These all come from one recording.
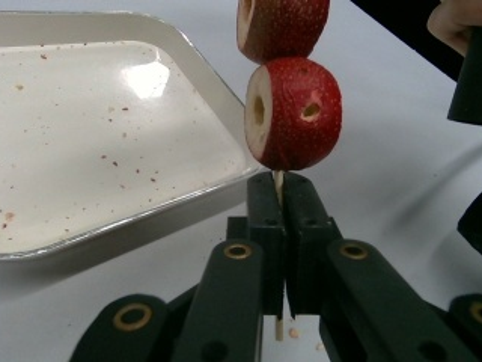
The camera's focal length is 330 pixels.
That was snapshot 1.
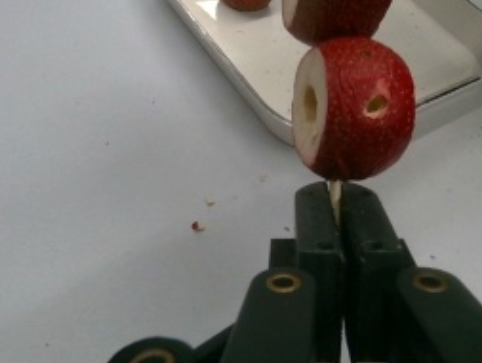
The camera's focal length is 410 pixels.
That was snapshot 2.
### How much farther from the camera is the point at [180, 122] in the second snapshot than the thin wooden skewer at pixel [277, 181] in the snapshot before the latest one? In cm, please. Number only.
7.4

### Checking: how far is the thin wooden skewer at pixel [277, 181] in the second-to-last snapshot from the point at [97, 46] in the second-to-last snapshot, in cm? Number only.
18.2

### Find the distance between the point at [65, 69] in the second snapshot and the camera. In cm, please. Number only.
18.0

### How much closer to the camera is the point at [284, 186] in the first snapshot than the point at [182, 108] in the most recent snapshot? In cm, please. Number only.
7.8

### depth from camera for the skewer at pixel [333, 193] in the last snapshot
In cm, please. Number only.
9.1

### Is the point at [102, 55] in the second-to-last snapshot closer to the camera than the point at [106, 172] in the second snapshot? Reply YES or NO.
NO.

